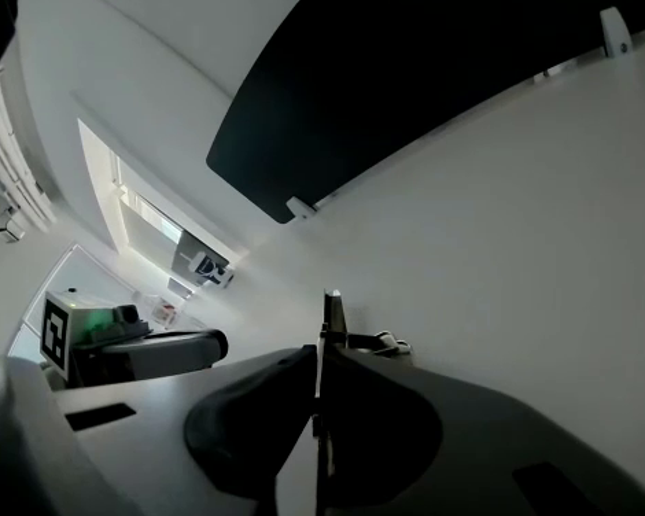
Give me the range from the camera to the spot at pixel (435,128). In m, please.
0.247 m
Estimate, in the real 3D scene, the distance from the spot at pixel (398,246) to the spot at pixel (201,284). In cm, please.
146.0 cm
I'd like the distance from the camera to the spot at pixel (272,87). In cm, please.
25.6 cm
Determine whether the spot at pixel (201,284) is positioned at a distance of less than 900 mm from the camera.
no
